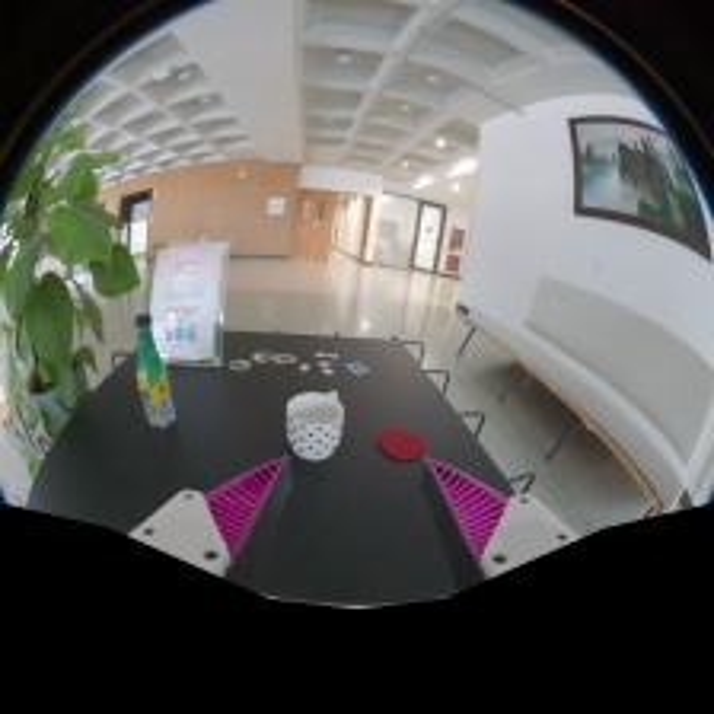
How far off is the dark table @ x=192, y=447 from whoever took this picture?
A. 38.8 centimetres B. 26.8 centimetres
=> A. 38.8 centimetres
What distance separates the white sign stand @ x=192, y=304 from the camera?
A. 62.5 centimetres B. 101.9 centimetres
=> A. 62.5 centimetres
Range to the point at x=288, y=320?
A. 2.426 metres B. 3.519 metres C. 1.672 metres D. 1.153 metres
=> A. 2.426 metres
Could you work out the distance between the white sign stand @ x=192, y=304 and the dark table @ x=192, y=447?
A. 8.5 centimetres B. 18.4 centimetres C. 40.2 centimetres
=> C. 40.2 centimetres
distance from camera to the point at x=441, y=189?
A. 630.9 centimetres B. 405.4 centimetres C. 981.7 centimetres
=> A. 630.9 centimetres
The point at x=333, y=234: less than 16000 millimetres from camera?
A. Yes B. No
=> A. Yes
